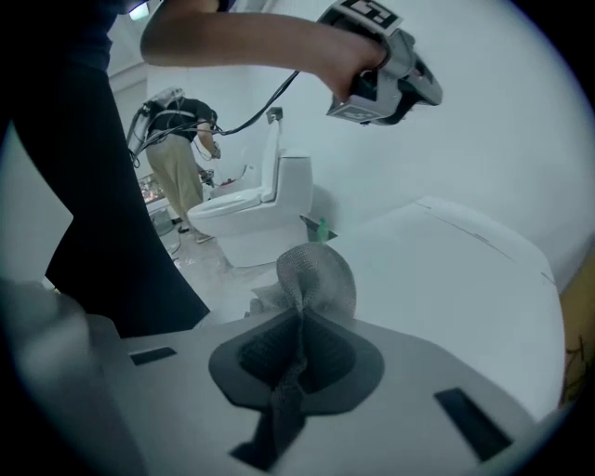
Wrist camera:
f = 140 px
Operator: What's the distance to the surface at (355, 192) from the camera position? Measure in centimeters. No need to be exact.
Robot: 75 centimeters.
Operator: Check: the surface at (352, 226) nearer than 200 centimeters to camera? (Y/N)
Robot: Y.
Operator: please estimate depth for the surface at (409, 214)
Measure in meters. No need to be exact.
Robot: 0.26 meters.
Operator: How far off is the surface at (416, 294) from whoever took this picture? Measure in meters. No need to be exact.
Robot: 0.13 meters.
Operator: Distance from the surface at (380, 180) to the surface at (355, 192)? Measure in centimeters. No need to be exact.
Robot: 17 centimeters.
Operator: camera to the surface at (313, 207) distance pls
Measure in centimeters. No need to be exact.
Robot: 118 centimeters.
